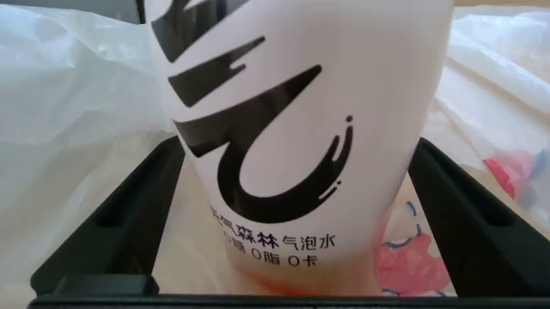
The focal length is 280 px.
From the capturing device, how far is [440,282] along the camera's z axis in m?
0.157

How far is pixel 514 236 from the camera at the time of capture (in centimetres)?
7.2

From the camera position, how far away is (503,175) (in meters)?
0.146

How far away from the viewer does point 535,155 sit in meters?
0.134

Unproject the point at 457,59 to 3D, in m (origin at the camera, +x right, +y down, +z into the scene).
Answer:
(0.086, -0.045, 0.131)

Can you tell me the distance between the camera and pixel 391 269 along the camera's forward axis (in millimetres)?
165

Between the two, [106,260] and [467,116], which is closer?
[106,260]

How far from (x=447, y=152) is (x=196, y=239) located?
14.3cm

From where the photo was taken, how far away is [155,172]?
0.094 metres

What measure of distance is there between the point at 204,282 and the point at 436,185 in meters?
0.125

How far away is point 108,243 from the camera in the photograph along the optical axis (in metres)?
0.069

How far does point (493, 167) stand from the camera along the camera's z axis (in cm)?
14.7

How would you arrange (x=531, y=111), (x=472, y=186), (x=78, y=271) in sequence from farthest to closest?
1. (x=531, y=111)
2. (x=472, y=186)
3. (x=78, y=271)

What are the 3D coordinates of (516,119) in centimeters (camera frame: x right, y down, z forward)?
(11.3, -1.7, 13.1)

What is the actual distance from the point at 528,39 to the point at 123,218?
17.4 centimetres

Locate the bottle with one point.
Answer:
(301,128)

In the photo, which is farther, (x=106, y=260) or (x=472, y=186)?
(x=472, y=186)

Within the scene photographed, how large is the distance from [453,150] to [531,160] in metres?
0.033
